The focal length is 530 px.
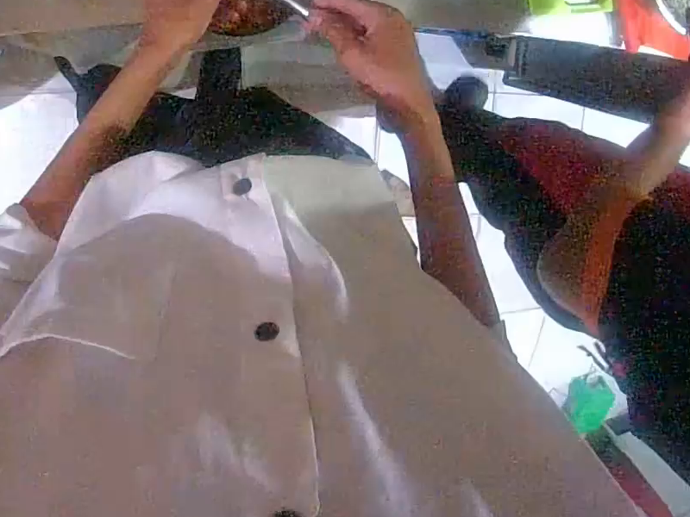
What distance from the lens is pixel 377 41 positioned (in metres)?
0.434

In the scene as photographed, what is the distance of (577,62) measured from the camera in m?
0.967

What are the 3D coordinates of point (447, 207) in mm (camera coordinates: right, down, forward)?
(87, -40, 441)

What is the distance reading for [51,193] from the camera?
1.250 feet

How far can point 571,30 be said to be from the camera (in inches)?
27.07

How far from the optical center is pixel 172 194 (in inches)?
13.48

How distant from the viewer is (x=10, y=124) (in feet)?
4.040

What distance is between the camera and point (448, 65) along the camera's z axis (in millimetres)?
1482

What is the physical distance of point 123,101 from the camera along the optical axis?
0.401m

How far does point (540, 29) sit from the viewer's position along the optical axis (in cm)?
68.3
